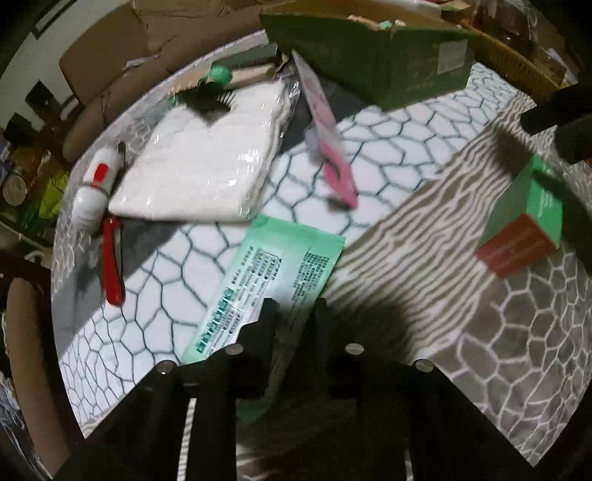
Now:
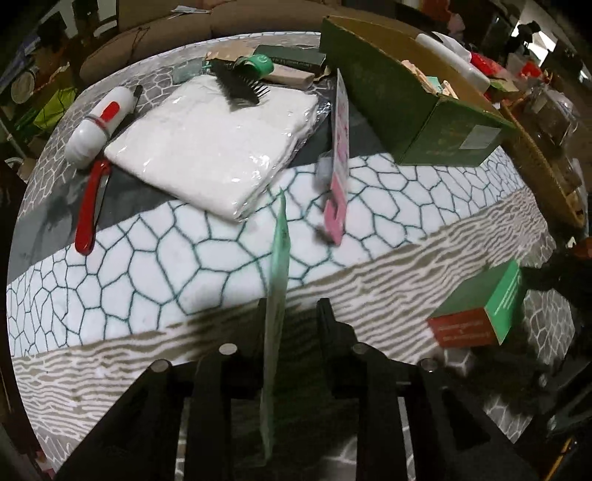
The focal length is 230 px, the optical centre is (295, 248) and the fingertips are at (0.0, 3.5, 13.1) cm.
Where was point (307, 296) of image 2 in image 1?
[341, 268]
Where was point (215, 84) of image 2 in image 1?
[186, 112]
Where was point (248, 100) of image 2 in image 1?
[220, 112]
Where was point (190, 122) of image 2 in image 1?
[175, 152]
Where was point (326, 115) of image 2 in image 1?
[298, 95]
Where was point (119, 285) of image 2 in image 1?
[157, 321]
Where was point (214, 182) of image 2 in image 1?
[214, 194]
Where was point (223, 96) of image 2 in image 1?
[196, 118]
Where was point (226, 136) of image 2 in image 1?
[210, 150]
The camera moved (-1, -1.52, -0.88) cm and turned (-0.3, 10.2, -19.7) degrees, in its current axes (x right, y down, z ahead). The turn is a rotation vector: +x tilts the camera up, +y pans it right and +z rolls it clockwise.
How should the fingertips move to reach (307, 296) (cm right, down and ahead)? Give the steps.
Match in image 1: (341, 268)
Lens distortion: small
Corrected for the turn = (341, 268) rotated by (0.3, -10.2, 19.7) degrees = (291, 274)
Shift in y = 274 - 296 = -22 px
Pixels from centre = 274 - 248 = 26 px
Depth = (focal length × move down - pixels from centre × move ahead) / shift = (230 × (-1.52) - 26 × (-0.88)) / (-22) = (-349.6 - (-22.88)) / (-22) = -326.72 / (-22) = 14.9 cm
Right of the camera = (x - centre x) × depth / focal length = (307 - 295) × 14.9 / 230 = 0.8 cm
Down from the camera = (y - centre y) × depth / focal length = (296 - 248) × 14.9 / 230 = 3.1 cm
Offset = (right, down, depth) - fingertips = (0.8, 3.1, 14.9) - (0.0, 3.5, 13.1) = (0.8, -0.4, 1.8) cm
Would closing now pinch that exact spot? no
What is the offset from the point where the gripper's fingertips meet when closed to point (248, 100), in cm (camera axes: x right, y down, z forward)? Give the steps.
Match in image 1: (220, 112)
Lens distortion: too large to triangulate
Depth by eye ≈ 17.4 cm
Right of the camera ≈ -4.3 cm
Down from the camera ≈ -13.5 cm
Offset = (right, down, depth) - fingertips = (-4.3, -13.5, 17.4) - (0.0, 3.5, 13.1) = (-4.3, -17.0, 4.3) cm
Would closing now pinch that exact spot? no
